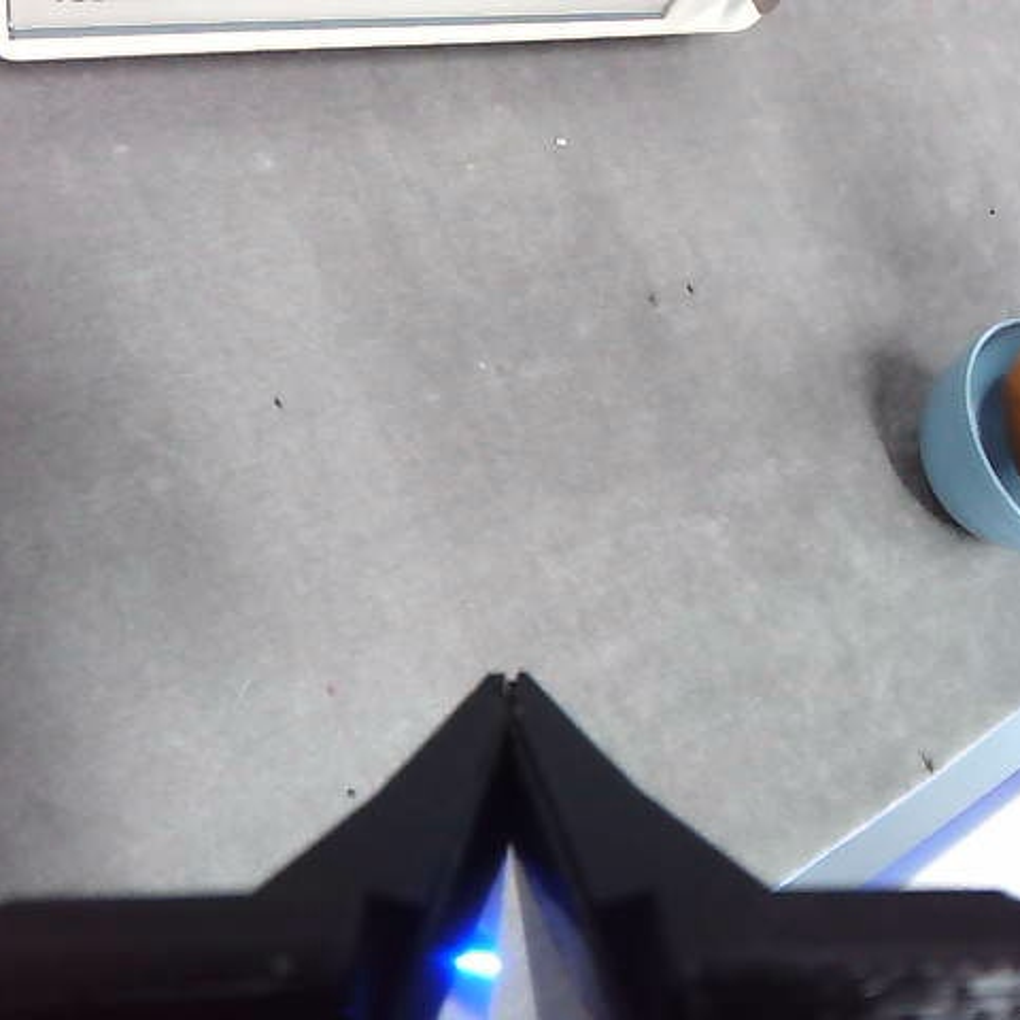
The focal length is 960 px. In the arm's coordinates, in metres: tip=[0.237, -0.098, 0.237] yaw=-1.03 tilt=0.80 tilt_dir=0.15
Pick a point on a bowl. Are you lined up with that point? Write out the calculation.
Bowl: pixel (980, 487)
Where the gripper would land if lowered vertically: (259, 833)
Gap right in the image ≈ 0.307 m
Gap up in the image ≈ 0.154 m
Image right, in the arm's axes = (cos(yaw), sin(yaw)) = (cos(-1.03), sin(-1.03)) = (0.515, -0.857)
Image up, in the arm's axes = (-sin(yaw), cos(yaw)) = (0.857, 0.515)
Move = gap right × image right + gap up × image up = 0.307 × (0.515, -0.857) + 0.154 × (0.857, 0.515) = (0.290, -0.184) m
New position = tip + move = (0.237, -0.098) + (0.290, -0.184) = (0.527, -0.282) m
Length of the move = √(0.290² + (-0.184)²) = 0.343 m
Lined up (within 0.02 m)? 0.343 ≥ 0.02, so no
